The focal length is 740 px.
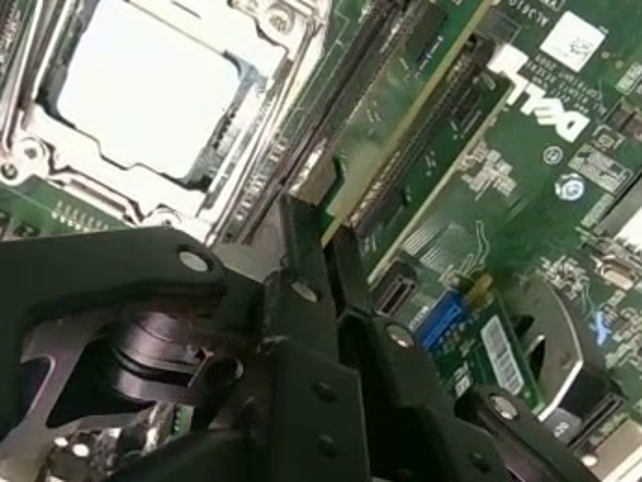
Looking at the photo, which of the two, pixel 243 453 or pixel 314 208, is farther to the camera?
pixel 314 208

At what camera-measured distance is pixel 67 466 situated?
26.7cm

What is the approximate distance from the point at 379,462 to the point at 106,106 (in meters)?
0.143

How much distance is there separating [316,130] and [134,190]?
0.189 feet

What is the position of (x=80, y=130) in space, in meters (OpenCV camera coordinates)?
(-0.071, -0.032, 0.212)

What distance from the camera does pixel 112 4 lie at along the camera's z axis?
0.643 ft

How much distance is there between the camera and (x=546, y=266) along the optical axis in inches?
9.25

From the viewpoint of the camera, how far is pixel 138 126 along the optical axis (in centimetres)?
21.0

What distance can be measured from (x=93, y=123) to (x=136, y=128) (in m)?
0.013

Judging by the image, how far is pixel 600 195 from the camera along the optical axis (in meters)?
0.225

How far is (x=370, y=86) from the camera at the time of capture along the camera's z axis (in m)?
0.200

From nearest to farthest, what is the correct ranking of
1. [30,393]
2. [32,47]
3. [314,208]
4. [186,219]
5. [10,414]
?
[10,414] → [30,393] → [314,208] → [32,47] → [186,219]

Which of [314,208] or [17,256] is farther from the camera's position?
[314,208]

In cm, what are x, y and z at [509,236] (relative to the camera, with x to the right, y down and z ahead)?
(5.7, -0.1, 23.1)

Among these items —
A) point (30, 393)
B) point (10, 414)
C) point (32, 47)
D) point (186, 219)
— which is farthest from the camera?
point (186, 219)

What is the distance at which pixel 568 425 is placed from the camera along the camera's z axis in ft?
0.575

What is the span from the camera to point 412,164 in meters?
0.210

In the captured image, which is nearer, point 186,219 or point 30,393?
point 30,393

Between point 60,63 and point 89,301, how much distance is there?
0.439 feet

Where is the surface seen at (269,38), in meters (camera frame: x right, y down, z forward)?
(-0.014, -0.055, 0.202)

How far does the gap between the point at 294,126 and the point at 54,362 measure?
13.4 centimetres

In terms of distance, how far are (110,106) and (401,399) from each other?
0.449 ft

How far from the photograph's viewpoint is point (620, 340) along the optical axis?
24.6 centimetres
